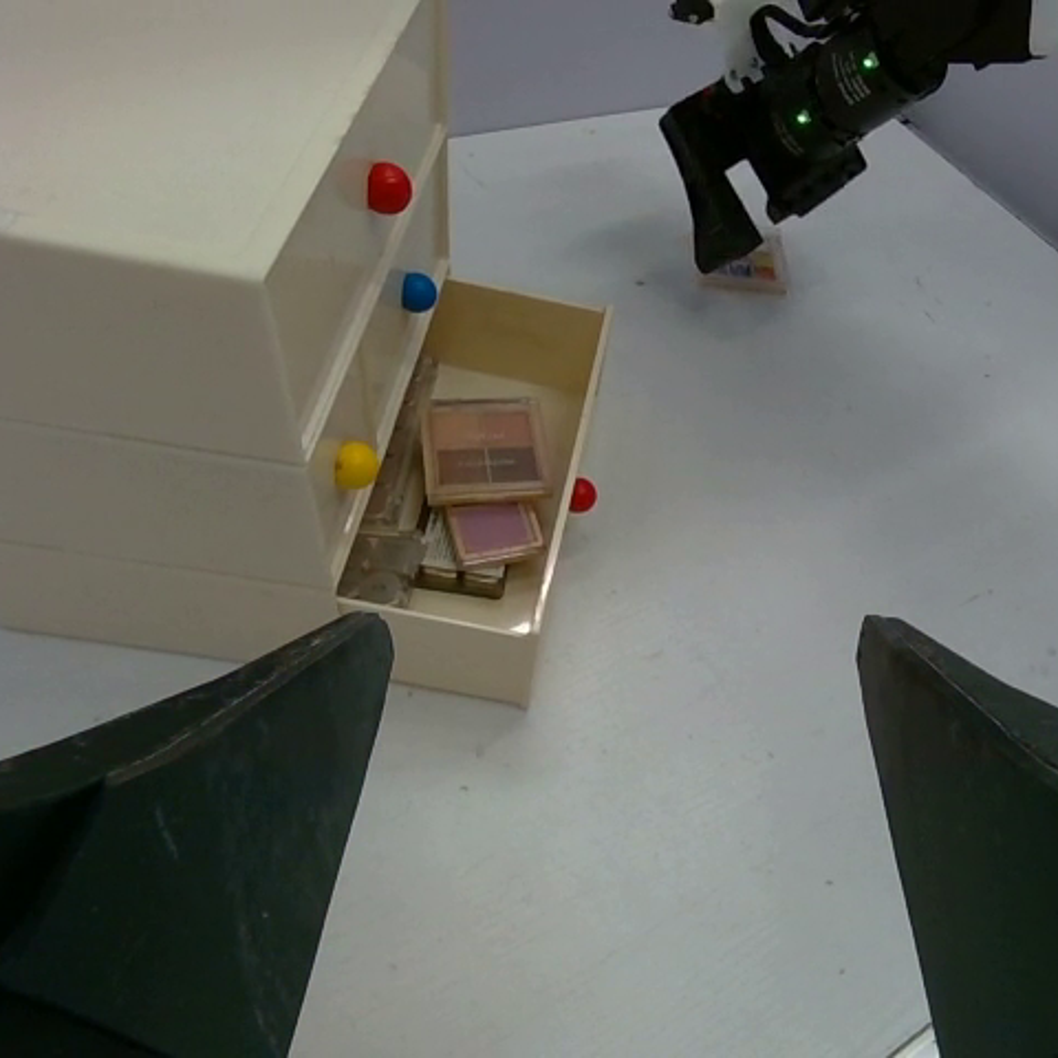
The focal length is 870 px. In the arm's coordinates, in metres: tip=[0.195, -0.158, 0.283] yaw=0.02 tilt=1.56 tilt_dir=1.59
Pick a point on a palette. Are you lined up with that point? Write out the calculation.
Palette: pixel (483, 446)
Spot straight below the gripper: (518, 979)
Error right in the image ≈ -0.048 m
Error up in the image ≈ 0.256 m
Image right, in the arm's axes = (cos(yaw), sin(yaw)) = (cos(0.02), sin(0.02)) = (1.000, 0.020)
Image up, in the arm's axes = (-sin(yaw), cos(yaw)) = (-0.020, 1.000)
Move = error right × image right + error up × image up = -0.048 × (1.000, 0.020) + 0.256 × (-0.020, 1.000) = (-0.053, 0.255) m
New position = tip + move = (0.195, -0.158) + (-0.053, 0.255) = (0.142, 0.097) m
Length of the move = √((-0.053)² + 0.255²) = 0.260 m
Lined up (within 0.02 m)? 0.260 ≥ 0.02, so no
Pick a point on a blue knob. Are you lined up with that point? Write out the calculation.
Blue knob: pixel (419, 292)
Spot straight below the gripper: (518, 979)
Error right in the image ≈ -0.084 m
Error up in the image ≈ 0.270 m
Image right, in the arm's axes = (cos(yaw), sin(yaw)) = (cos(0.02), sin(0.02)) = (1.000, 0.020)
Image up, in the arm's axes = (-sin(yaw), cos(yaw)) = (-0.020, 1.000)
Move = error right × image right + error up × image up = -0.084 × (1.000, 0.020) + 0.270 × (-0.020, 1.000) = (-0.089, 0.268) m
New position = tip + move = (0.195, -0.158) + (-0.089, 0.268) = (0.106, 0.110) m
Length of the move = √((-0.089)² + 0.268²) = 0.282 m
Lined up (within 0.02 m)? 0.282 ≥ 0.02, so no
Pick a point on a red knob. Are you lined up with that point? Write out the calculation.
Red knob: pixel (391, 188)
Spot straight below the gripper: (518, 979)
Error right in the image ≈ -0.085 m
Error up in the image ≈ 0.229 m
Image right, in the arm's axes = (cos(yaw), sin(yaw)) = (cos(0.02), sin(0.02)) = (1.000, 0.020)
Image up, in the arm's axes = (-sin(yaw), cos(yaw)) = (-0.020, 1.000)
Move = error right × image right + error up × image up = -0.085 × (1.000, 0.020) + 0.229 × (-0.020, 1.000) = (-0.090, 0.227) m
New position = tip + move = (0.195, -0.158) + (-0.090, 0.227) = (0.105, 0.069) m
Length of the move = √((-0.090)² + 0.227²) = 0.244 m
Lined up (within 0.02 m)? 0.244 ≥ 0.02, so no
